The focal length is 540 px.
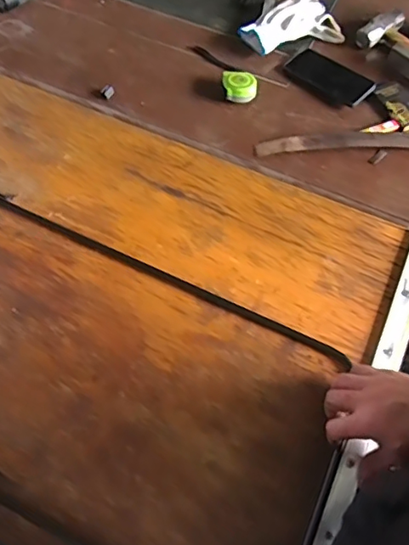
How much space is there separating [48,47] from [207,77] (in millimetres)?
301

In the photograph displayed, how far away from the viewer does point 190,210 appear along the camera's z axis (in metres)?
0.82

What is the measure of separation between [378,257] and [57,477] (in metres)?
0.51

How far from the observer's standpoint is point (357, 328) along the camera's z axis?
731mm

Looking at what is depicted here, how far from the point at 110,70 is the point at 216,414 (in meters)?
0.63

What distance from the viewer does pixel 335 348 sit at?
719 mm

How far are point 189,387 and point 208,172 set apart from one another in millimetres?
341

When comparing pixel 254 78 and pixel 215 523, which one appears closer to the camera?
pixel 215 523

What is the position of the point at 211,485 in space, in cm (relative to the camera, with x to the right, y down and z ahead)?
(0.9, 25.0, 65.5)

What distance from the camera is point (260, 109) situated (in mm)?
904

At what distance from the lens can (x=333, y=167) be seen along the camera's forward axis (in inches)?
32.92

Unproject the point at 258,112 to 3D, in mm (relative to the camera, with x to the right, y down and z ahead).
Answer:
(93, -274, 903)

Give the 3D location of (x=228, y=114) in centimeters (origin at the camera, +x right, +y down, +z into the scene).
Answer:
(4.1, -27.1, 90.6)

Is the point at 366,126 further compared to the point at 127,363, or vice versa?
the point at 366,126

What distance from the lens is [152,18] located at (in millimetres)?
1039

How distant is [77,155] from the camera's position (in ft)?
2.87

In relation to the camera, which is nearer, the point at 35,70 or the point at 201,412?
the point at 201,412

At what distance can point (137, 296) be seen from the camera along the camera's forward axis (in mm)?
761

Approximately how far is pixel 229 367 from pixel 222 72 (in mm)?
523

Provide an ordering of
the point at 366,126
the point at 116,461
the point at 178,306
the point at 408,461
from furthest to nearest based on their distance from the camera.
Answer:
the point at 366,126
the point at 178,306
the point at 116,461
the point at 408,461

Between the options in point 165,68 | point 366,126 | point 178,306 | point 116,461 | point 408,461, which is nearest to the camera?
point 408,461

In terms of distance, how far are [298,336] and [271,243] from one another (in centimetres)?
14.9

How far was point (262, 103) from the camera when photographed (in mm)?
910
